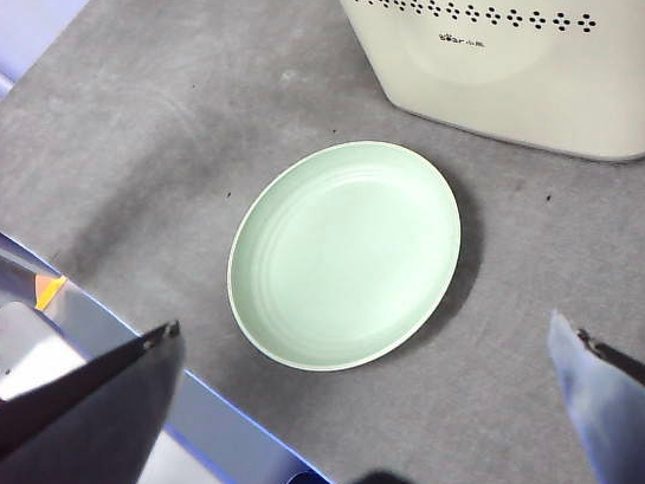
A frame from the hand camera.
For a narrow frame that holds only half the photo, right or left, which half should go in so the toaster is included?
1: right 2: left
1

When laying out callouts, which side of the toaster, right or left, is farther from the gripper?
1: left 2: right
2

